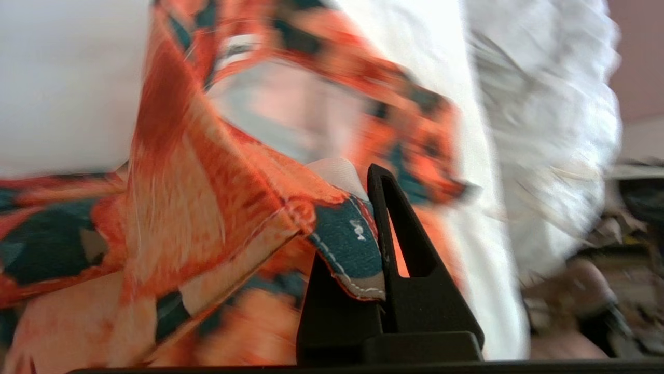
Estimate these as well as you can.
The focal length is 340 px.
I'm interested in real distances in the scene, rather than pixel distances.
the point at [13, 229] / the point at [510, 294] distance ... 658 mm.
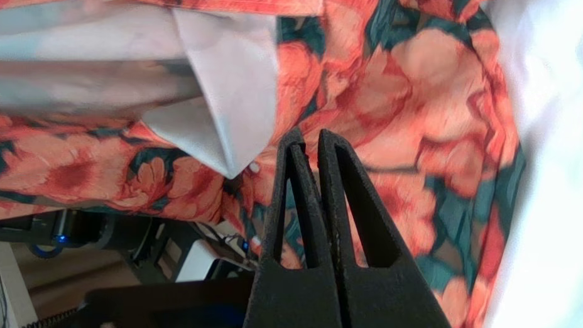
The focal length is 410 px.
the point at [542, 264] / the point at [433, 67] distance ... 153 mm.
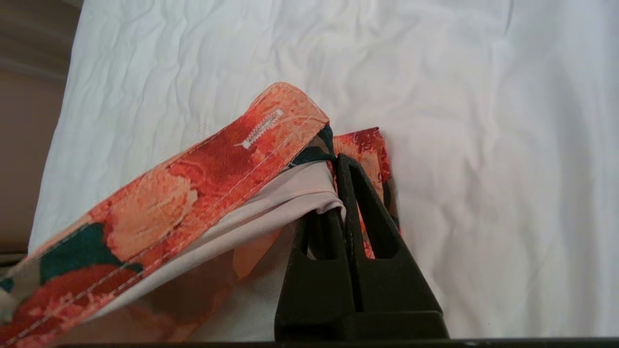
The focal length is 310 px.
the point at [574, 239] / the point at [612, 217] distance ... 22 mm.
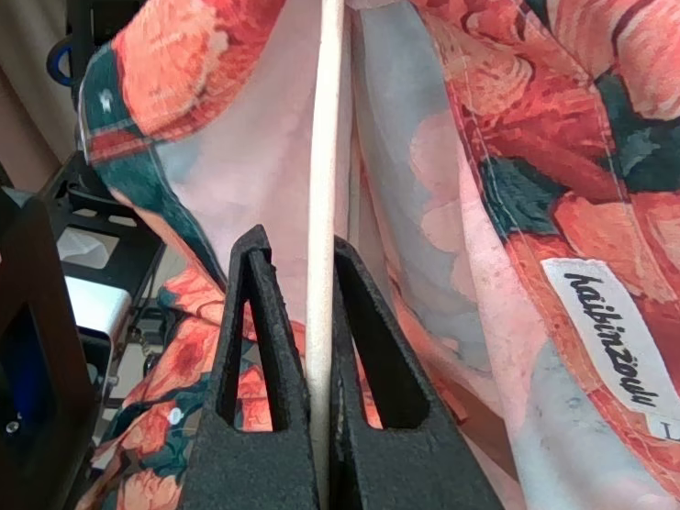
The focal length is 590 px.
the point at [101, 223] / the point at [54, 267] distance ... 298 mm.
